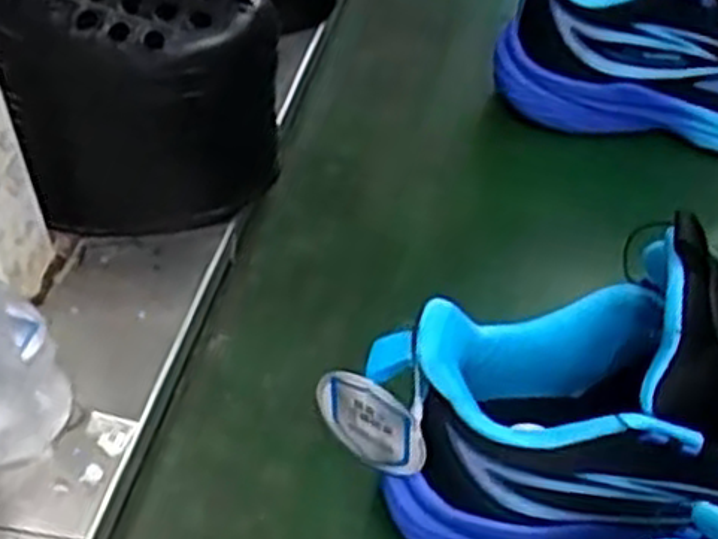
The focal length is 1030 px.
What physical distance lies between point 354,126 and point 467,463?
0.300 metres

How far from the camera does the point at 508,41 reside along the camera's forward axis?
60.4cm

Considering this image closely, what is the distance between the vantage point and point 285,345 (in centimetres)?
49.6

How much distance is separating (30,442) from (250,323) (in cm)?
12.1

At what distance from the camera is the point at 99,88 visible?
49.2cm

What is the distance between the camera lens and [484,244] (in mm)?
535

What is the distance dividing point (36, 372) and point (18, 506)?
0.193 ft

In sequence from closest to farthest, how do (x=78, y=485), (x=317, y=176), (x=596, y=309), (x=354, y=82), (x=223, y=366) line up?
(x=596, y=309), (x=78, y=485), (x=223, y=366), (x=317, y=176), (x=354, y=82)

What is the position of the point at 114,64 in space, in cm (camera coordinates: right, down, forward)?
(-11.0, -9.2, 47.8)

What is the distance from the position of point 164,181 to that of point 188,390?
0.106 meters

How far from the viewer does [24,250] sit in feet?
1.577

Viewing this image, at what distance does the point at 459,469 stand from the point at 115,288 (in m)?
0.205

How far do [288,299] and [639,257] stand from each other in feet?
0.660

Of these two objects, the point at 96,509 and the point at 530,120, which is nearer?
the point at 96,509

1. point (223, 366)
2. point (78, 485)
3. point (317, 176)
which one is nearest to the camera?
point (78, 485)

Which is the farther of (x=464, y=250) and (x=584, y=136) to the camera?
(x=584, y=136)

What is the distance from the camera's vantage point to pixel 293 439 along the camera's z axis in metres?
0.456

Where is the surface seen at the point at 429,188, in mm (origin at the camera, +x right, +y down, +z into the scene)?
(39, -45, 576)

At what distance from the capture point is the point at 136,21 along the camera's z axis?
1.533ft

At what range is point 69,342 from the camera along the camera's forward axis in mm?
478

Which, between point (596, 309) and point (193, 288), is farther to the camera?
point (193, 288)

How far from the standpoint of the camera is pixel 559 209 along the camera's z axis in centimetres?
55.3

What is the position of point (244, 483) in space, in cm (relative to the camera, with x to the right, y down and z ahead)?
(-4.8, 9.1, 44.3)
